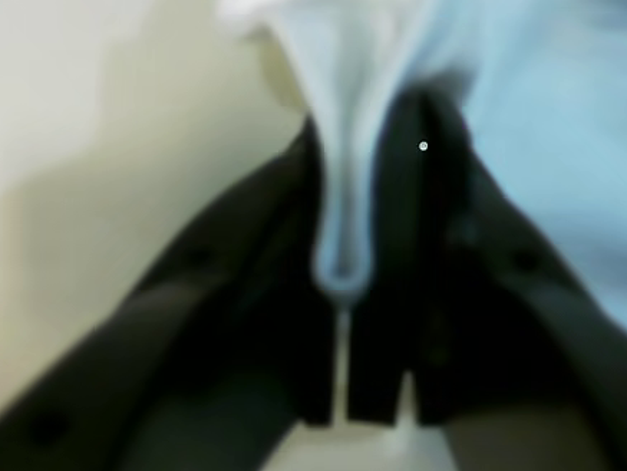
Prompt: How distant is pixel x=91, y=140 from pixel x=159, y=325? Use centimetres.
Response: 8.0

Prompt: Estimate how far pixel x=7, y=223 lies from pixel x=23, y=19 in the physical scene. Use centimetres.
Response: 3.8

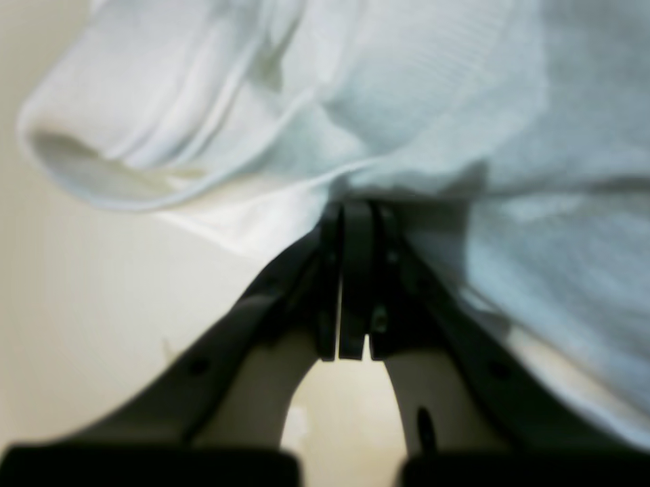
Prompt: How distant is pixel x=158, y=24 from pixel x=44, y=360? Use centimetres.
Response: 17.6

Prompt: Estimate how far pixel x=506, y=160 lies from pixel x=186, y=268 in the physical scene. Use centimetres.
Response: 12.0

